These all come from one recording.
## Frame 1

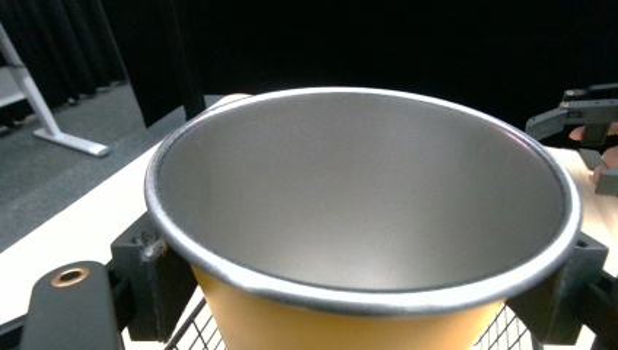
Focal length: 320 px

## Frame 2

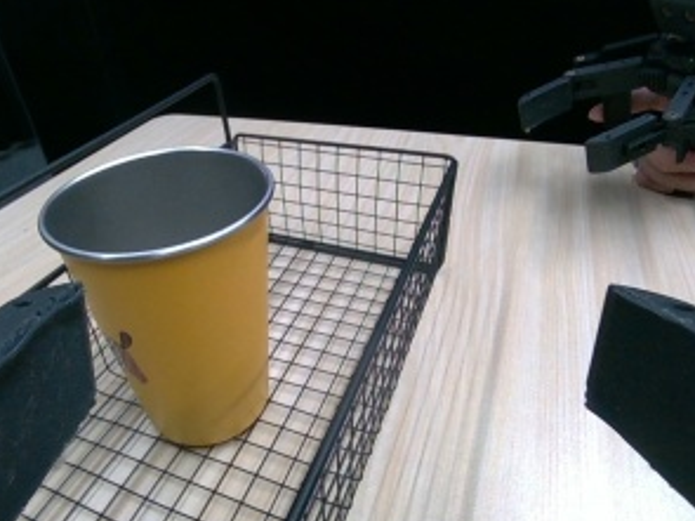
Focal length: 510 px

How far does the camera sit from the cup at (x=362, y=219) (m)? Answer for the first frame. 0.102 metres
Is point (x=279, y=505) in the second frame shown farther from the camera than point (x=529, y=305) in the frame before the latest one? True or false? true
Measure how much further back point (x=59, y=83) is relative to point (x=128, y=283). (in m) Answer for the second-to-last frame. 1.833 metres
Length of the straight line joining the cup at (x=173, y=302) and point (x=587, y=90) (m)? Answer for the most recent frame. 0.359 metres
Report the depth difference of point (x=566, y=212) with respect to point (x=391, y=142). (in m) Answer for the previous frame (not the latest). -0.040 metres
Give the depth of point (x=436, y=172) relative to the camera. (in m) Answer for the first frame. 0.083 metres
